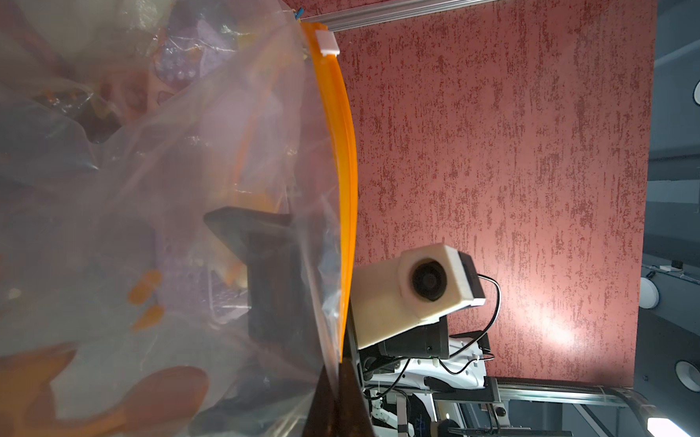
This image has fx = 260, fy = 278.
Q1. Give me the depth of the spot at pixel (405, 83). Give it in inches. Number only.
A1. 30.0

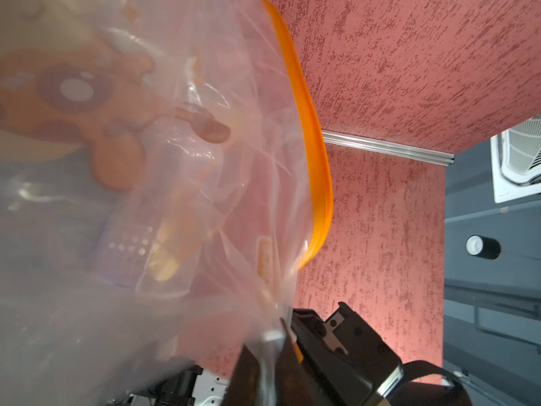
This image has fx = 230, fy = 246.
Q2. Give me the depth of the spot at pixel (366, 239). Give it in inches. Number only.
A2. 35.0

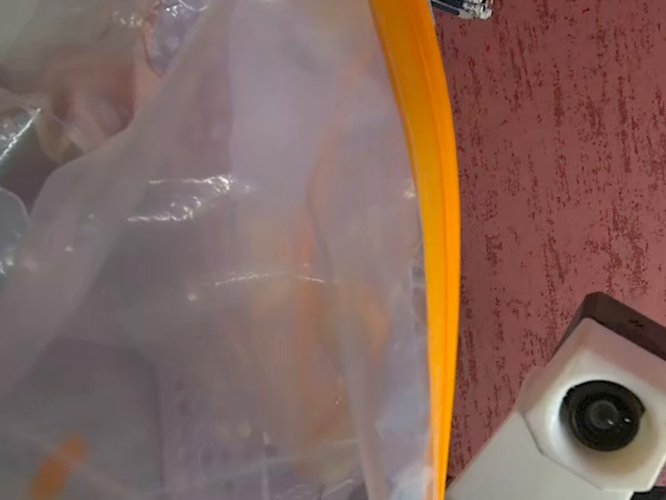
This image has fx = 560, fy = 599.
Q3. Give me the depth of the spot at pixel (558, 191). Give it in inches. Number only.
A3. 29.6

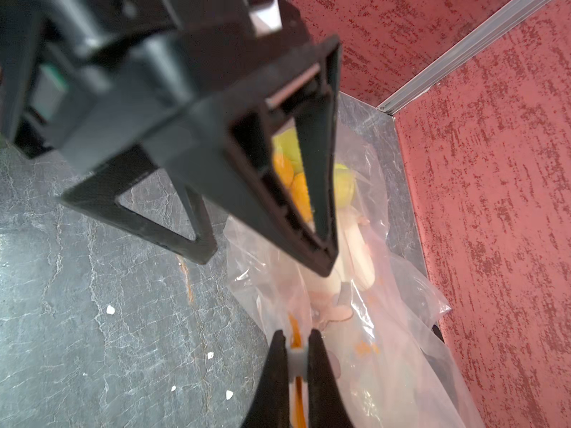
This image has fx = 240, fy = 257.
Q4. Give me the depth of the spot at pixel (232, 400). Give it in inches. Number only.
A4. 11.4

